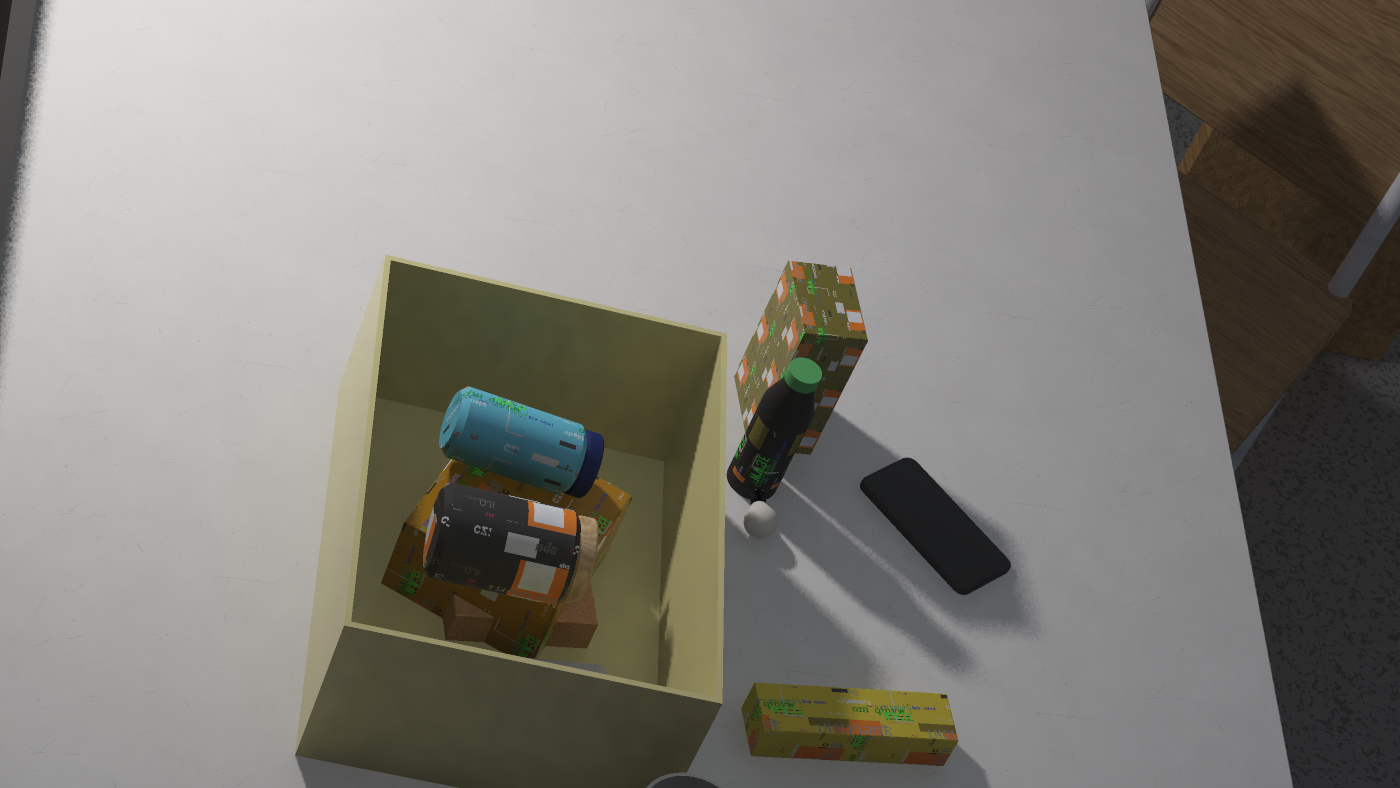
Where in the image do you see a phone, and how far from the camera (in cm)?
[935, 525], 306.2 cm

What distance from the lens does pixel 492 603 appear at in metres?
2.785

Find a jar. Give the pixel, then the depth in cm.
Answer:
(510,545), 269.4 cm

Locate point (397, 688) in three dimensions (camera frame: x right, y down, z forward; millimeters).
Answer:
(-233, 227, 2624)

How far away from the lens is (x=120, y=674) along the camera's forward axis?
2.688 meters

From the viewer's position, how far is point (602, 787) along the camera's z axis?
2.713 m

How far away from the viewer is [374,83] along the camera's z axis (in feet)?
10.612

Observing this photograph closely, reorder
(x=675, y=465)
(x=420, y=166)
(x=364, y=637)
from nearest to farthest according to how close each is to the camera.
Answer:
(x=364, y=637) < (x=675, y=465) < (x=420, y=166)

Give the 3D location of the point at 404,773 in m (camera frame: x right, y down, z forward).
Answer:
(-0.235, 0.301, 2.703)

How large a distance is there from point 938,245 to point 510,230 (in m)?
0.443

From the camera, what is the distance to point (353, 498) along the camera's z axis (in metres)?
2.687

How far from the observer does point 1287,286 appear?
4125 millimetres

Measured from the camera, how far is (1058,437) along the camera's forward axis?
3.200 m

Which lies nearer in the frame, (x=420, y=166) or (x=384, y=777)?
(x=384, y=777)

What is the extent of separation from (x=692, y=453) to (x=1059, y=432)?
0.453m

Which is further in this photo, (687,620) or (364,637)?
(687,620)

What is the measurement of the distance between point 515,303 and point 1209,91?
1.481 m

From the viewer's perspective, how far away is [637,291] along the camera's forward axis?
124.26 inches

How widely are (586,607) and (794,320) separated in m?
0.335
